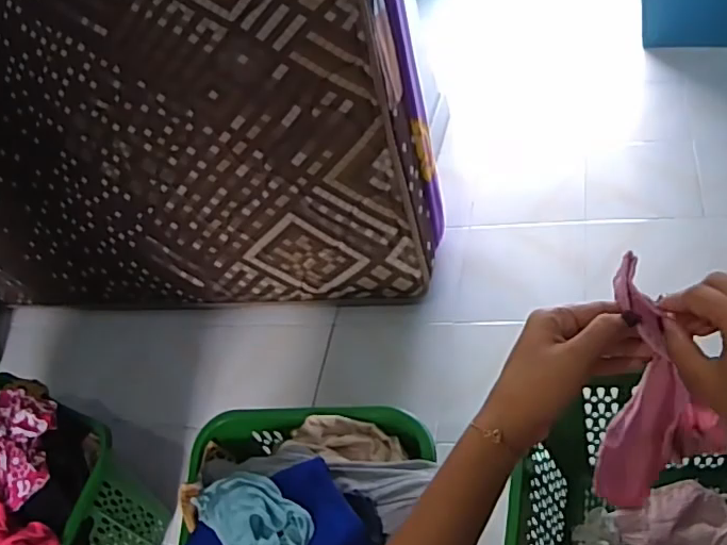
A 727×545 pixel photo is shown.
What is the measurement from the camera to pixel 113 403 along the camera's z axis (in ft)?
5.454

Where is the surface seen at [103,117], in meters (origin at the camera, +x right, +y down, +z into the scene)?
(-0.620, -0.342, 1.413)

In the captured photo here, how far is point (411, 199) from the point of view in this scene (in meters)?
1.327

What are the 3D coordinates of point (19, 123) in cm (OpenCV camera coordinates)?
(-92.3, -36.6, 151.5)

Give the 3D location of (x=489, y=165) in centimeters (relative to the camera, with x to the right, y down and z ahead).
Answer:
(33.8, -29.1, 175.4)

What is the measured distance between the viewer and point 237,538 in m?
0.876

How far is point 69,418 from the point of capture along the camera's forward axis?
121.7 centimetres

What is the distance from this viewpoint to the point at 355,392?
141.1 cm

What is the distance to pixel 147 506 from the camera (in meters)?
1.354

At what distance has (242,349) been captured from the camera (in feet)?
5.322

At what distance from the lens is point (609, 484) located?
0.592 metres

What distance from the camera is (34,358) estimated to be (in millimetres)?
1919
